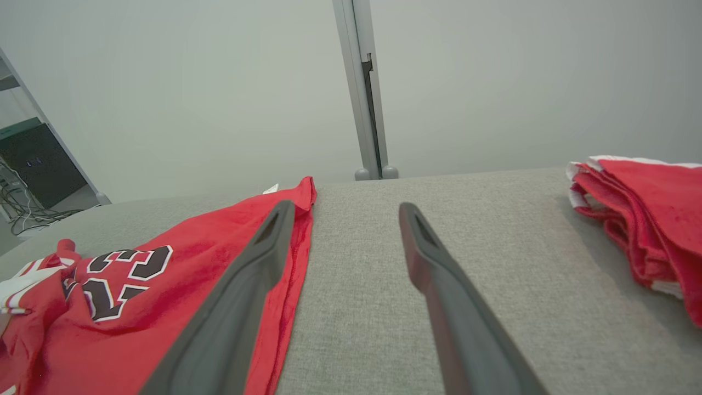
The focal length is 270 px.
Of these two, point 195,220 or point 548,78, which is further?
point 548,78

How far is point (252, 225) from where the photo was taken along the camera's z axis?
26.7 centimetres

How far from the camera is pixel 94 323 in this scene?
20.1cm

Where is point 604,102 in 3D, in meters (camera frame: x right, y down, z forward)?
(0.489, -0.176, 0.495)

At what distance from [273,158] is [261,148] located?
0.128 feet

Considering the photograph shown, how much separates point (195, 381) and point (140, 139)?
3.087 feet

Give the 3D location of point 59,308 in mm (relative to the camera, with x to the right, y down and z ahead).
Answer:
(-240, 95, 207)

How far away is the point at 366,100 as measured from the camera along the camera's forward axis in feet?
1.949

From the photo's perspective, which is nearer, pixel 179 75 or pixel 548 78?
pixel 548 78

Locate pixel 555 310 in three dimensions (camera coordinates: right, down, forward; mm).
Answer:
(135, 77, 171)

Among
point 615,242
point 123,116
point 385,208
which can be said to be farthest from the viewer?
point 123,116

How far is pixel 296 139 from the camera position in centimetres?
66.5

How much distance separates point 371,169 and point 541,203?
1.423 feet

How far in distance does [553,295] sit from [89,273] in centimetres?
39.0

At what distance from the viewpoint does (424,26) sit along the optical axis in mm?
490

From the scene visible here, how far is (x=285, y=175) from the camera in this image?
2.399 ft

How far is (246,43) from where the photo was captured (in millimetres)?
566

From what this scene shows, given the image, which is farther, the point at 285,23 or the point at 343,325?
the point at 285,23

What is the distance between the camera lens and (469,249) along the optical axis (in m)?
0.228

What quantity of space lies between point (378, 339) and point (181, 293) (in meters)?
0.170

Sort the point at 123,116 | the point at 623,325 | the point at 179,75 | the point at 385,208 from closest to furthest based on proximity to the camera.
the point at 623,325, the point at 385,208, the point at 179,75, the point at 123,116

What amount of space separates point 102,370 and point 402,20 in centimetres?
60.9

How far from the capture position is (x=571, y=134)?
0.537 meters
